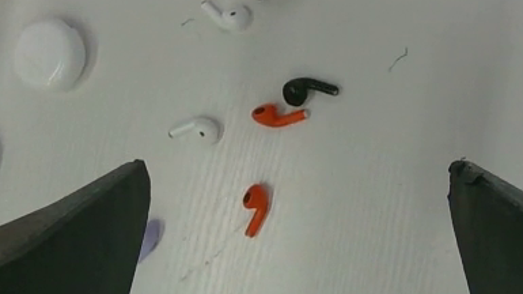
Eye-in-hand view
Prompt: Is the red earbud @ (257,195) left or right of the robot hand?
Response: left

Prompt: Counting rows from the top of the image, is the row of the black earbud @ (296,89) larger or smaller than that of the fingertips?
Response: smaller

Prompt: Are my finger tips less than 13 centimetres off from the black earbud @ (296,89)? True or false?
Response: false

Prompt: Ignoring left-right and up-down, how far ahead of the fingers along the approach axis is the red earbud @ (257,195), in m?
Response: 0.079 metres

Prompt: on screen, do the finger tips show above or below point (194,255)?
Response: above

